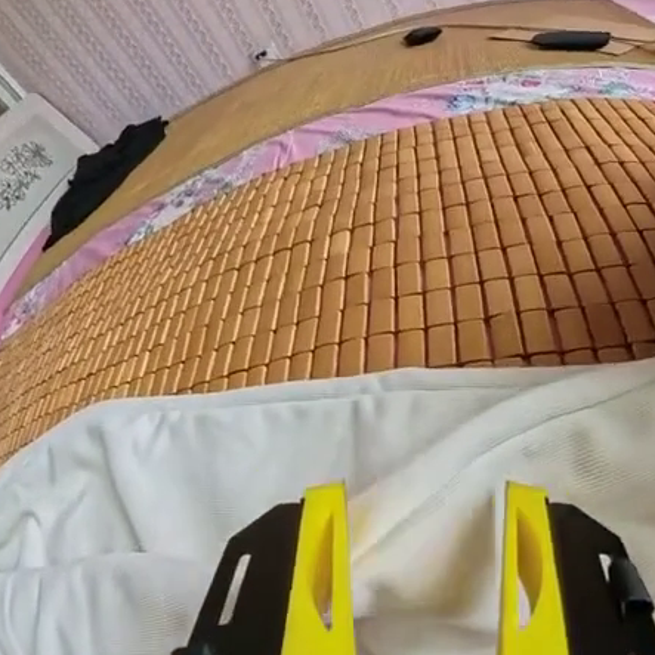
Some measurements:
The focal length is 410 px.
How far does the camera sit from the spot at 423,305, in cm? 31.2
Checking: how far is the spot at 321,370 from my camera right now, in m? 0.311
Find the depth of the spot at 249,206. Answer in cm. 56.5
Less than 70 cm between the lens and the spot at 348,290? yes
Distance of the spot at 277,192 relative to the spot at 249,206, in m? 0.040
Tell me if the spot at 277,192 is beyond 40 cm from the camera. yes
